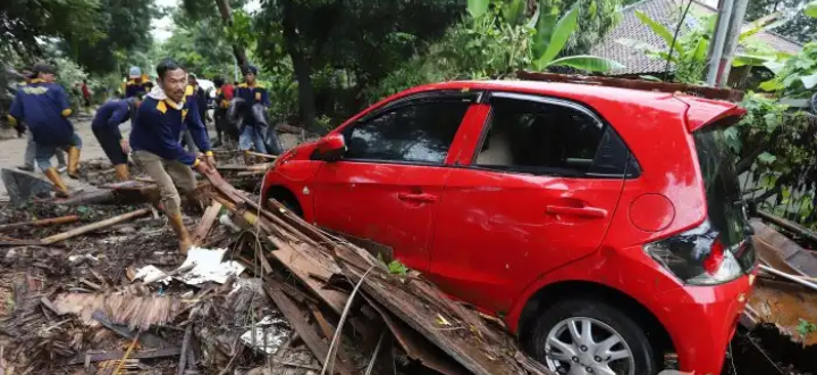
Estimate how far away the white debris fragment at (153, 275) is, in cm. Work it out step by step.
Edges: (133, 278), (165, 273)
Physical size ≈ 26.1 cm
Size in the image = √((165 − 133)² + (278 − 273)²) = 32 px
Focal length ≈ 480 px
Depth = focal length × physical size / size in the image = 480 × 26.1 / 32 = 391.5 cm
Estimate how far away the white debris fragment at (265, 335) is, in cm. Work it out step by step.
Edges: (253, 349), (283, 319)
Physical size ≈ 27.1 cm
Size in the image = √((283 − 253)² + (349 − 319)²) = 42 px
Depth = focal length × physical size / size in the image = 480 × 27.1 / 42 = 309.7 cm
